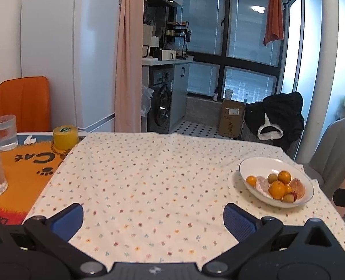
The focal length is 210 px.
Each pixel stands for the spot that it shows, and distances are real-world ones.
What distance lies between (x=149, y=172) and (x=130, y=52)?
3.404ft

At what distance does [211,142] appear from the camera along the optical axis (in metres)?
0.72

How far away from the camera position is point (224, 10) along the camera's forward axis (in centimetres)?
251.8

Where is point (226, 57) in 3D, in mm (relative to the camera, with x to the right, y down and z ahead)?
(753, -1134, 2736)

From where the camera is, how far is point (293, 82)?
183.2 cm

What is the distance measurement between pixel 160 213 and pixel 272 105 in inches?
48.46

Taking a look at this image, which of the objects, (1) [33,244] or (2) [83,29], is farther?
(2) [83,29]

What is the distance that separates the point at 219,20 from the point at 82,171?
2.89 m

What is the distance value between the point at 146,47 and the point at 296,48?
1.51 m

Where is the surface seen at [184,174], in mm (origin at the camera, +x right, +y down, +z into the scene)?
(30, 84, 518)

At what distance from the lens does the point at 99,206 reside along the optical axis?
1.213ft

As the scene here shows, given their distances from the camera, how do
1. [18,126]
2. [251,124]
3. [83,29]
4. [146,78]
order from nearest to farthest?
1. [83,29]
2. [18,126]
3. [251,124]
4. [146,78]

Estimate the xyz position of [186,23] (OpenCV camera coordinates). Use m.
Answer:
(0.221, -1.616, 2.640)

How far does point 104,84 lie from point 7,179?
0.90 m

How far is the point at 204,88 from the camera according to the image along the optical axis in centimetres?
302.0

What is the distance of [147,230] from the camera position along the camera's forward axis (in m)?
0.34

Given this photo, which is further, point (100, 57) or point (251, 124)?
point (251, 124)

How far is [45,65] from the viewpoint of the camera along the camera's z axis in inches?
39.59

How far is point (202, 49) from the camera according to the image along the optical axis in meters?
2.83

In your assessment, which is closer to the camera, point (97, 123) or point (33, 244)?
point (33, 244)

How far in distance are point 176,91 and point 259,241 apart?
99.51 inches

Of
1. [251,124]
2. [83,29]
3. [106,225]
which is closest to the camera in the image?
[106,225]

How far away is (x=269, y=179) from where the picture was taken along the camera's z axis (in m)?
0.50
